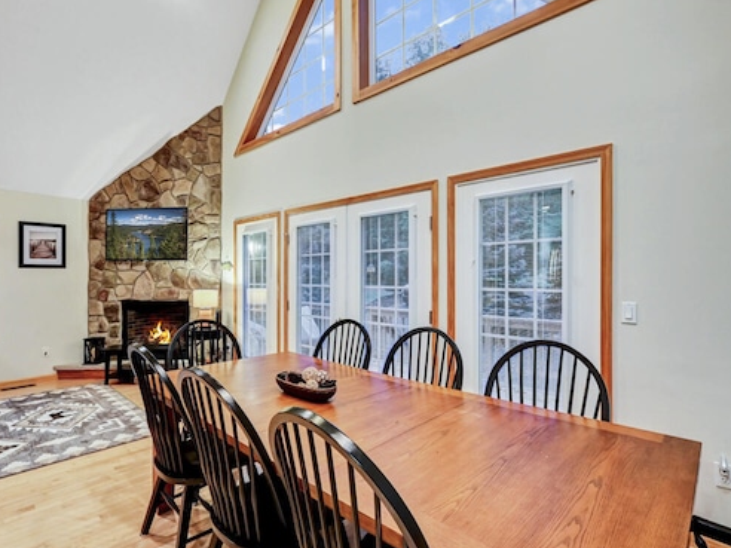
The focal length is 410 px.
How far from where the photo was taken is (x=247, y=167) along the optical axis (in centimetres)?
509

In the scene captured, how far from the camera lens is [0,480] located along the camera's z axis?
251 cm

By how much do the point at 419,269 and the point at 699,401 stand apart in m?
1.79

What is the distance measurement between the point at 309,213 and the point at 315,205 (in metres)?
0.13

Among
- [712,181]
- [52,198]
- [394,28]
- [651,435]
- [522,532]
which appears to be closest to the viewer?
[522,532]

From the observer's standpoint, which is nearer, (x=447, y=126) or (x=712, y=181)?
(x=712, y=181)

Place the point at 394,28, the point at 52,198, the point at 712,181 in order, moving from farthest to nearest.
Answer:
the point at 52,198, the point at 394,28, the point at 712,181

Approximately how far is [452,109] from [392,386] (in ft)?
6.97

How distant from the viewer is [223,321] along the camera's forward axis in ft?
17.9

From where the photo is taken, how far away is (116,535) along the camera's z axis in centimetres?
203

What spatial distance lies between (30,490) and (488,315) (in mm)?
3102

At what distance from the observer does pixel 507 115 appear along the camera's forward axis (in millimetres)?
2766

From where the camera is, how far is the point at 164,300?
17.3 feet

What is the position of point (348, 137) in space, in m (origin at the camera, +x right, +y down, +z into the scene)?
(-0.17, -1.28, 3.77)

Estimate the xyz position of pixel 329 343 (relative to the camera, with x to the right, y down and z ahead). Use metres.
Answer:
(-0.32, 0.59, 3.45)

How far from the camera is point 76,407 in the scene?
3.85 meters

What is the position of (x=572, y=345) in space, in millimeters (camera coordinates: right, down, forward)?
(1229, 423, 2481)

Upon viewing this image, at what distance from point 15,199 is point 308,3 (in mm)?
4090

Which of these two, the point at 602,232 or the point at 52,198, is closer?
the point at 602,232

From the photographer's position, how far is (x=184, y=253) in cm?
545

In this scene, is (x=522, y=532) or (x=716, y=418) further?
(x=716, y=418)

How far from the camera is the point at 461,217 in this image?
9.76ft

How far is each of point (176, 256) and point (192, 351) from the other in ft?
10.4
